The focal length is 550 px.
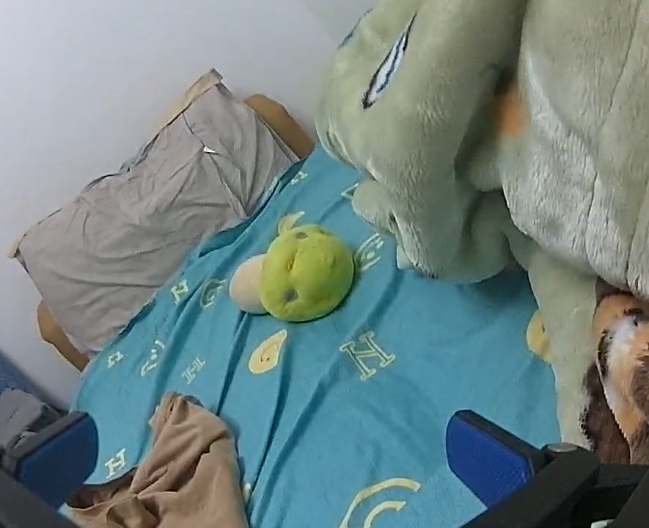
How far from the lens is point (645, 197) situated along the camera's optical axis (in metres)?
0.172

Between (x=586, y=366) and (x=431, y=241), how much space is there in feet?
0.435

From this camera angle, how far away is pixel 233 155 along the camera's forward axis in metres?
1.213

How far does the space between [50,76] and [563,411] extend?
4.568 ft

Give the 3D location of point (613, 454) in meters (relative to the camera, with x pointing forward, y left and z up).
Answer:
(0.239, -0.150, -0.094)

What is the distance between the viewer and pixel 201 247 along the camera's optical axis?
3.819ft

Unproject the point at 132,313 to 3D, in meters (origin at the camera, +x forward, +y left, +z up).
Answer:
(1.188, 0.437, -0.110)

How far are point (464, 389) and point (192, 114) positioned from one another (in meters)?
1.035

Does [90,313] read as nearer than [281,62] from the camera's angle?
Yes

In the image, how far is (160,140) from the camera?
1255 mm

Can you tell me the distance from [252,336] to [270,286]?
0.306 feet

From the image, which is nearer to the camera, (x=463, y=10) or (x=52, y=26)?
(x=463, y=10)

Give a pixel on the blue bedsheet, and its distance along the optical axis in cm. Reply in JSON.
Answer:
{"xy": [323, 390], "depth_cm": 52.6}

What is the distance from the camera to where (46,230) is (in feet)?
3.961

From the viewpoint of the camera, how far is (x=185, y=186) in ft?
3.927

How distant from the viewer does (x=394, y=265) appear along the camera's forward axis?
612 millimetres

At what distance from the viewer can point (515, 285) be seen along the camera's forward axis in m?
0.456

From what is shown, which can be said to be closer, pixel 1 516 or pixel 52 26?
pixel 1 516
